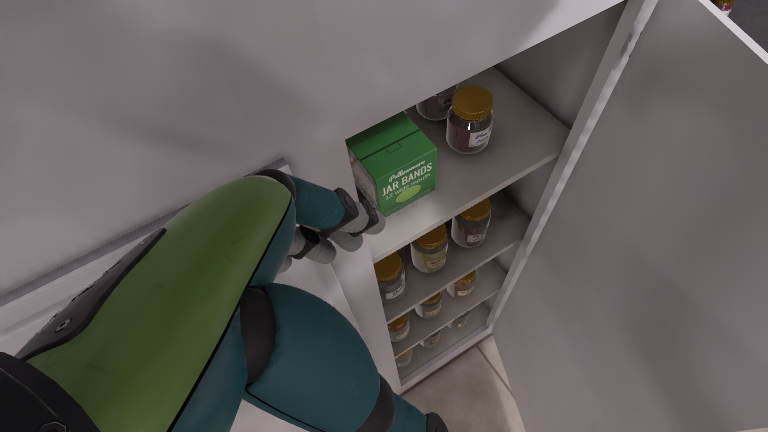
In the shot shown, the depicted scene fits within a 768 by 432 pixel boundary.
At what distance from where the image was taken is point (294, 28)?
25.7 centimetres

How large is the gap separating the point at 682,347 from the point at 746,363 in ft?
0.297

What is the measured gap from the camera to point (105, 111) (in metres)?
0.232

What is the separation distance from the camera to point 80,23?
197 millimetres

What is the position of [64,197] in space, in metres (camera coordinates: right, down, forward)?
(-0.198, -0.011, 0.257)

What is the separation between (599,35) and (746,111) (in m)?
0.257

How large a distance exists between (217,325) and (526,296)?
105.1 cm

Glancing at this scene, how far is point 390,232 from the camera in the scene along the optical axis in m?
0.621

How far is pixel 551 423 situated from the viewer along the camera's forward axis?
3.458 feet

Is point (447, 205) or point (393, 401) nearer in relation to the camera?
point (393, 401)

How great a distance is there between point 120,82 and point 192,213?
0.165 meters

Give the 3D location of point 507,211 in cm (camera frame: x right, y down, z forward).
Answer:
(29.0, -1.1, 97.2)

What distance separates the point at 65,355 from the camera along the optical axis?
7.1cm

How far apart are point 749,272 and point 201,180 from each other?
1.654 feet

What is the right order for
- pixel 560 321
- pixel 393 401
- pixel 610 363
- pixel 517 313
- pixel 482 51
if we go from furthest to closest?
pixel 517 313
pixel 560 321
pixel 610 363
pixel 482 51
pixel 393 401

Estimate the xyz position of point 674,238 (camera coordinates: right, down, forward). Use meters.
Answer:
(0.344, 0.027, 0.491)

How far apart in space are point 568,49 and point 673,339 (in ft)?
1.421

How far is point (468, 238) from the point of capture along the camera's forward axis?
888mm

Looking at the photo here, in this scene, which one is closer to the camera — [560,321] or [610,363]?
[610,363]

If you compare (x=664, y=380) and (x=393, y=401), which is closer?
(x=393, y=401)

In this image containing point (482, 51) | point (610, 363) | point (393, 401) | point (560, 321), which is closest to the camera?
point (393, 401)

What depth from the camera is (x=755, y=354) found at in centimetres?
41.4

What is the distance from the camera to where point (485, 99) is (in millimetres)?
626
